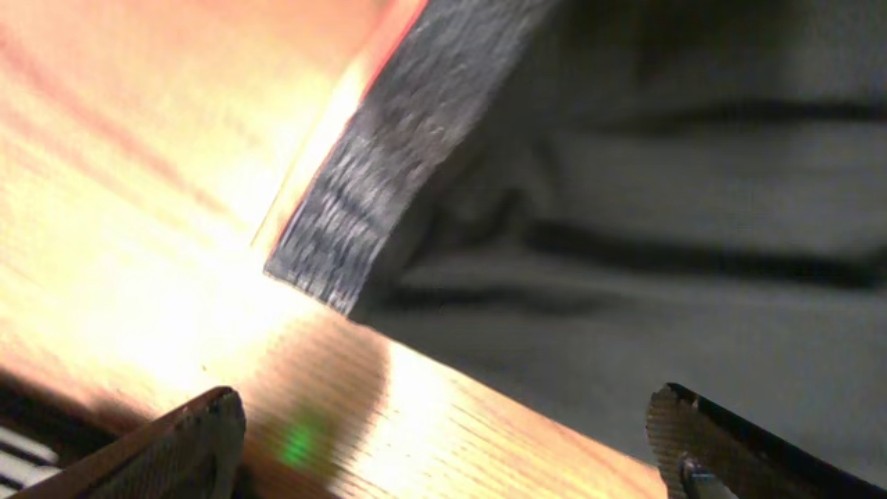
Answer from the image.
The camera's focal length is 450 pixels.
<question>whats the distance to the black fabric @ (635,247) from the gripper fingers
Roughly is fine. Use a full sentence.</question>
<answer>Measured at the fingertips, my distance to the black fabric @ (635,247) is 0.13m.</answer>
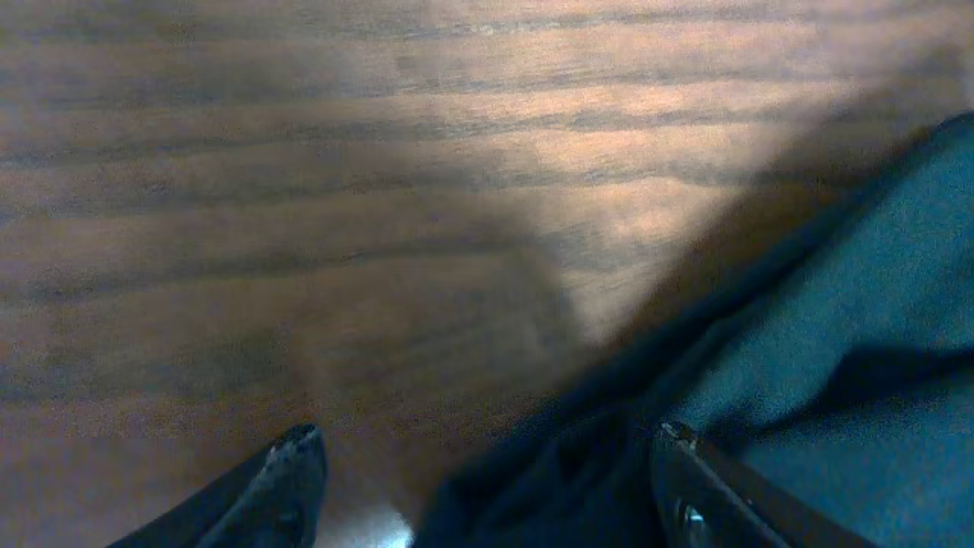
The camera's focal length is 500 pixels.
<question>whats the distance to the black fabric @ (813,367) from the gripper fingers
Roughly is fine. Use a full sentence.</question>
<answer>Measured at the fingertips, my distance to the black fabric @ (813,367) is 0.09m.</answer>
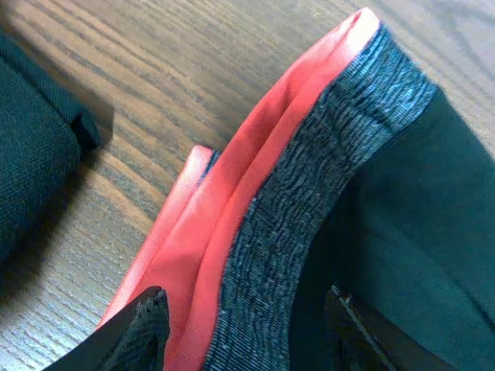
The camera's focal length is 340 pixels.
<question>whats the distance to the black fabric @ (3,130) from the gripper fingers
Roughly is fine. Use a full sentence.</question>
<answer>Measured at the fingertips, my distance to the black fabric @ (3,130) is 0.11m.</answer>
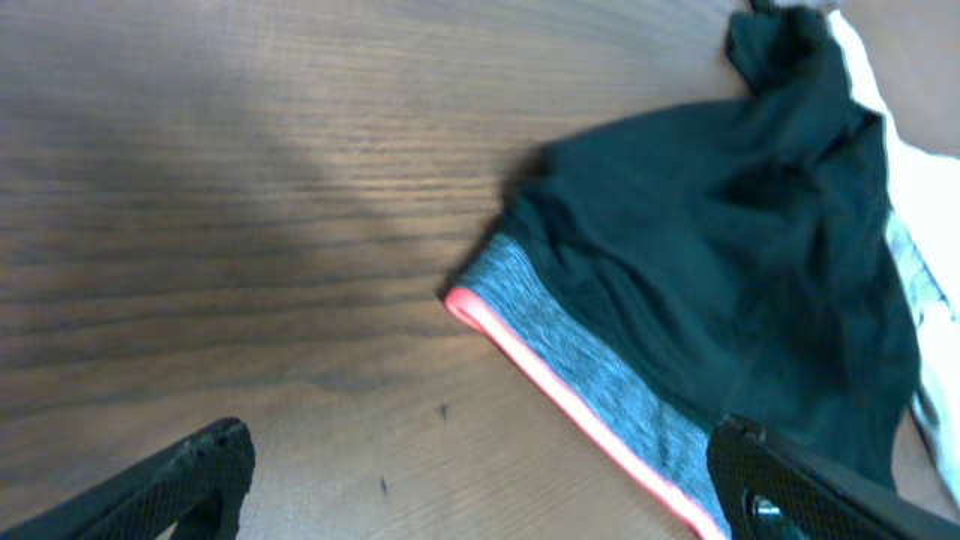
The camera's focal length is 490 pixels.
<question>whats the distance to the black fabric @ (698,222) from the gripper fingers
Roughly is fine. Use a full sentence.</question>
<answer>Measured at the fingertips, my distance to the black fabric is 0.27m.</answer>
